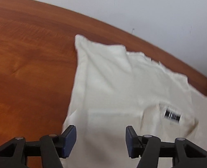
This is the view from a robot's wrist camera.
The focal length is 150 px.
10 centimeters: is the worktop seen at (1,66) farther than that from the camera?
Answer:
yep
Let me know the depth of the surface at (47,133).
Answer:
Roughly 22.9 centimeters from the viewpoint.
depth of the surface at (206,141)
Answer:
Around 37.4 centimeters.
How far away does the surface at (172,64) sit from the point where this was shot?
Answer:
I'd say 56.1 centimeters.
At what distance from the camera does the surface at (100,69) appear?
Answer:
36.2 centimeters from the camera.
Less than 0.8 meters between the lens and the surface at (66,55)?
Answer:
yep
